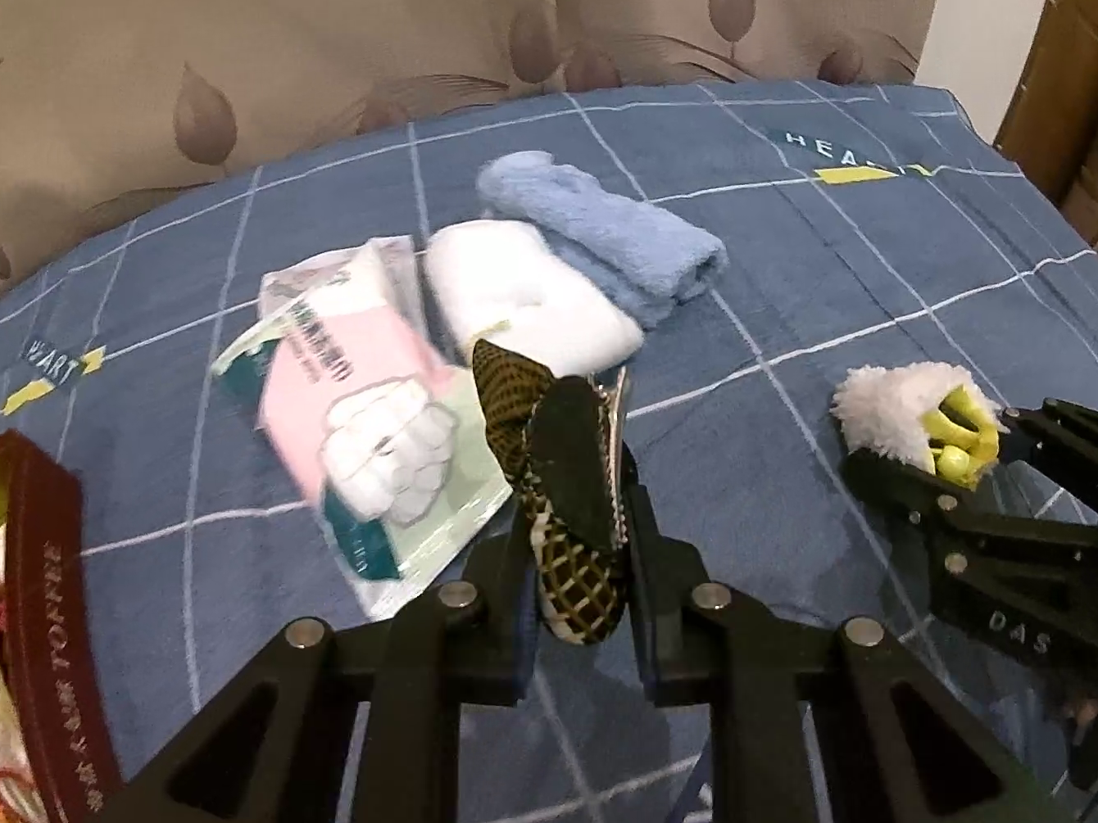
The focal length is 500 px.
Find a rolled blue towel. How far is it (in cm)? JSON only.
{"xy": [608, 240], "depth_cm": 20.0}
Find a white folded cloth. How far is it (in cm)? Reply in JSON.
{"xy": [526, 305], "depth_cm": 18.7}
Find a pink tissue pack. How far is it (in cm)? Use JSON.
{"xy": [362, 395], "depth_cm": 15.2}
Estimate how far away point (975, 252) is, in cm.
26.8
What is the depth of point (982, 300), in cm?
23.9
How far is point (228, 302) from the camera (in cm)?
22.7
